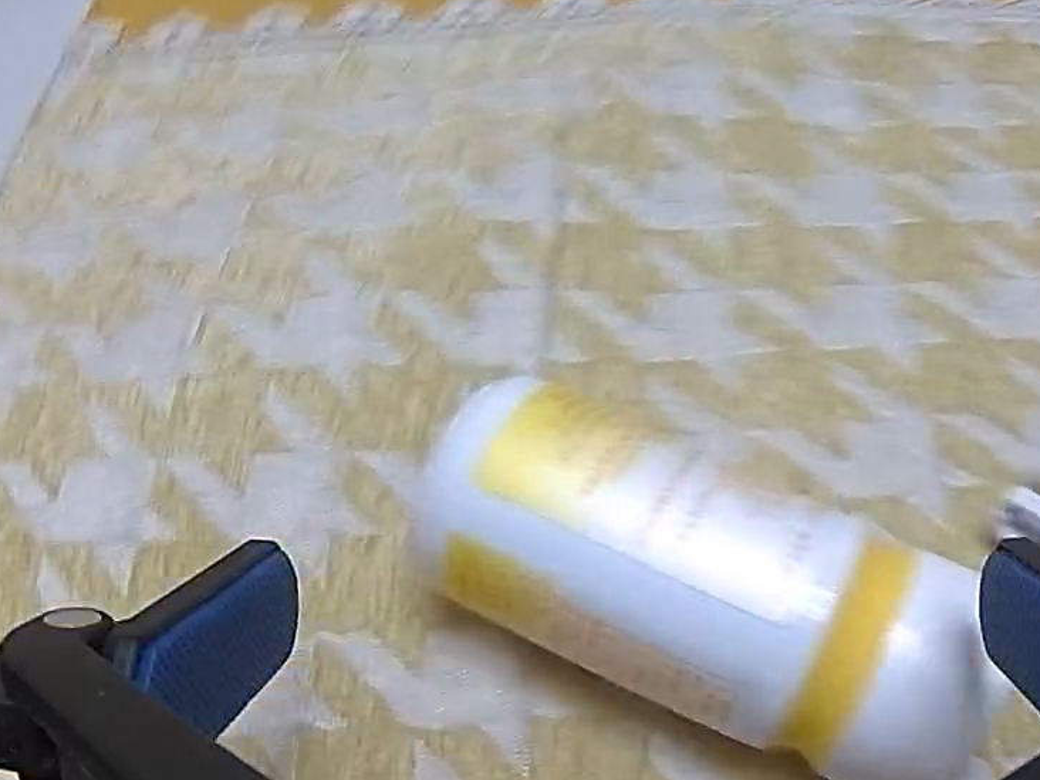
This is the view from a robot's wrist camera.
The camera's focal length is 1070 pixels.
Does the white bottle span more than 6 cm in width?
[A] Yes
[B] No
[B] No
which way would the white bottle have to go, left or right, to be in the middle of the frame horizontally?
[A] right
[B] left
[B] left
